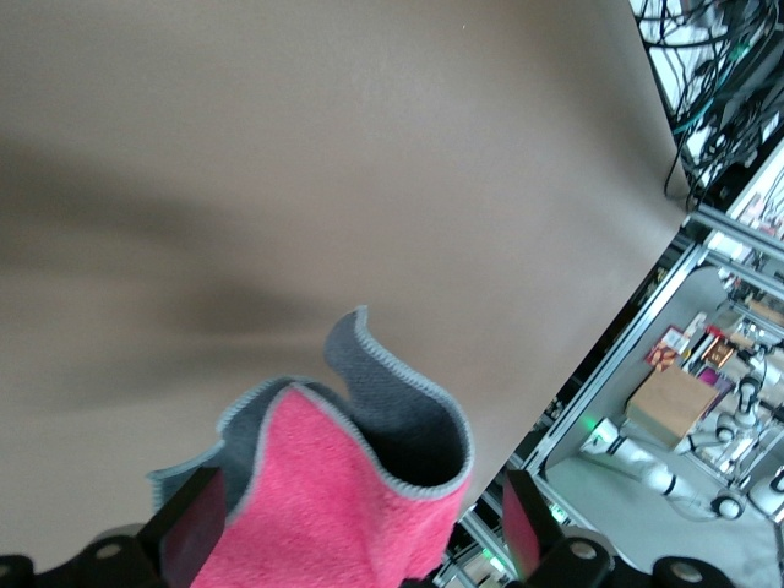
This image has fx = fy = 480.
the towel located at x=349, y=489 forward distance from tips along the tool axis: 0.039 meters.
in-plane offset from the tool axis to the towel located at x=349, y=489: Left by 0.010 meters and down by 0.024 meters.
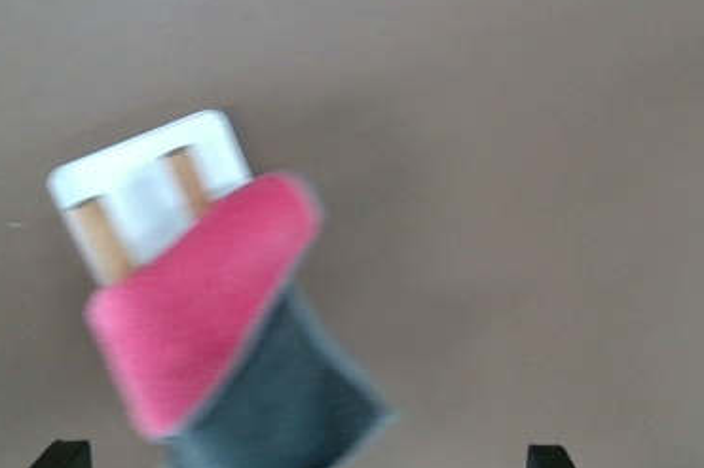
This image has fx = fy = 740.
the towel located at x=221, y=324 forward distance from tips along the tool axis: 0.173 meters.
